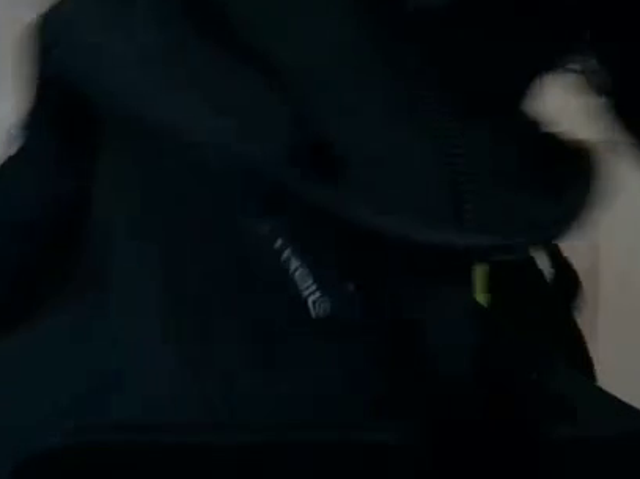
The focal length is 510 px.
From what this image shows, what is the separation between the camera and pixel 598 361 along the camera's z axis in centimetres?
29.3

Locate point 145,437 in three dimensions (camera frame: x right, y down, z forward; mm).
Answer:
(-12, 14, 37)

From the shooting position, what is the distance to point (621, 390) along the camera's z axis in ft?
0.94

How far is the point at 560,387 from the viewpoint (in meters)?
0.06

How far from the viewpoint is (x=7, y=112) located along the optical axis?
424 millimetres

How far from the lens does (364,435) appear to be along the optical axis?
0.114ft

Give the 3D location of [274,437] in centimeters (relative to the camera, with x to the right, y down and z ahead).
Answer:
(-0.3, 1.4, 3.6)

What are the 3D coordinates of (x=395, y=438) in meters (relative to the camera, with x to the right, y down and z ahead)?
(0.005, 0.014, 0.035)

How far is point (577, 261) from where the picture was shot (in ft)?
1.02

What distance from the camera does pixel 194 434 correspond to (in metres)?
0.04

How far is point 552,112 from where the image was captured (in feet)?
1.13

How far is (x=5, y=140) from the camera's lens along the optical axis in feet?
1.37
